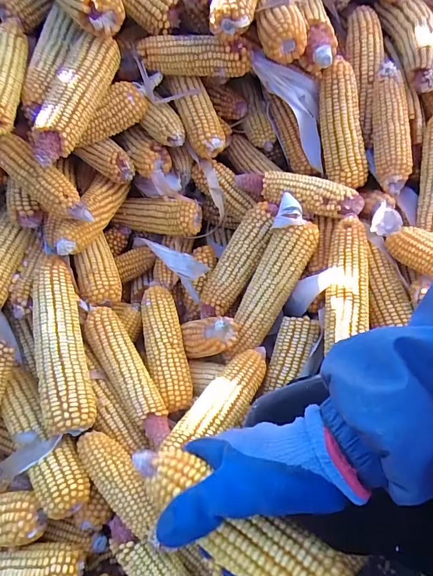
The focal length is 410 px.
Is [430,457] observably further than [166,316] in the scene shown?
No

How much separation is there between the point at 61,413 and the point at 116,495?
109 millimetres

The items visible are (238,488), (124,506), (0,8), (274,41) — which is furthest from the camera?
(0,8)

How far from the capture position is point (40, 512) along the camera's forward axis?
0.448 m

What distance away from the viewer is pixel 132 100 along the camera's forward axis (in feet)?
1.802

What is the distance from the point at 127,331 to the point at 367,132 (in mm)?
438

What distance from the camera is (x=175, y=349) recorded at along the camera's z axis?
54.8 centimetres

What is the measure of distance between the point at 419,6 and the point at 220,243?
424 mm

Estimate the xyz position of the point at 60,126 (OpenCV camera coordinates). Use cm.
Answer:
(-18.2, -18.8, 47.5)

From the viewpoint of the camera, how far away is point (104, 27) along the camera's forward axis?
501mm

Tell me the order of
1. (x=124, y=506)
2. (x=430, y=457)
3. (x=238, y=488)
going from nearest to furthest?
(x=430, y=457) → (x=238, y=488) → (x=124, y=506)

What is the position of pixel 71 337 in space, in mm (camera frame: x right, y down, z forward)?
(-175, 59, 491)

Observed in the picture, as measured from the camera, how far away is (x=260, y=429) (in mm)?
314

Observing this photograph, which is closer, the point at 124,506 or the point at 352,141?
the point at 124,506

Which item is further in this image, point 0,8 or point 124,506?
point 0,8

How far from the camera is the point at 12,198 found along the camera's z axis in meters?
0.544

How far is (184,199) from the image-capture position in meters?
0.592

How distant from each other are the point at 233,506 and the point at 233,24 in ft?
1.670

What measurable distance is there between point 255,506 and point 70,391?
27.3 cm

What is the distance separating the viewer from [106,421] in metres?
0.500

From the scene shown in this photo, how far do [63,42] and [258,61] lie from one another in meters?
0.257

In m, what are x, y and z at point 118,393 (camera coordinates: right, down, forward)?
(-0.124, 0.134, 0.516)

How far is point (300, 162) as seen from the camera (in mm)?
603
